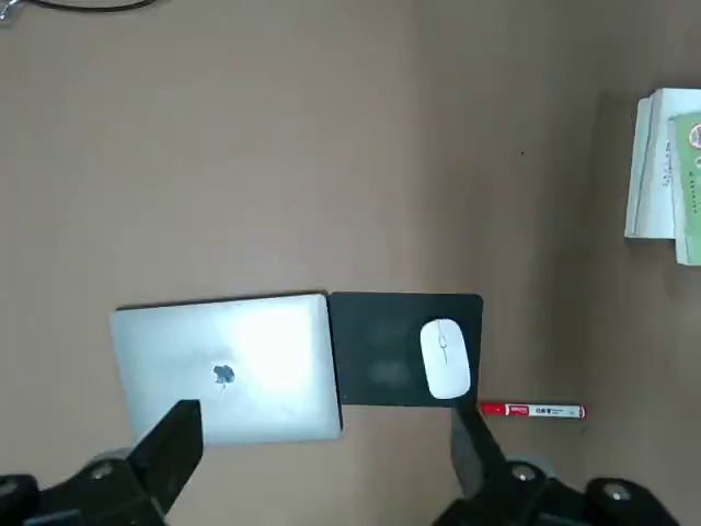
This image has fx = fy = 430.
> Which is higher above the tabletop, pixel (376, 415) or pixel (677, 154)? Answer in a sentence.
Of pixel (376, 415) and pixel (677, 154), pixel (677, 154) is higher.
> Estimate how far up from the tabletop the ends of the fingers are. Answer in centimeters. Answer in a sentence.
To bring its tips level with the tabletop, the hand must descend 42 cm.
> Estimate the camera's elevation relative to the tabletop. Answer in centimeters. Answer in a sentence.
The lens's height over the tabletop is 57 cm.
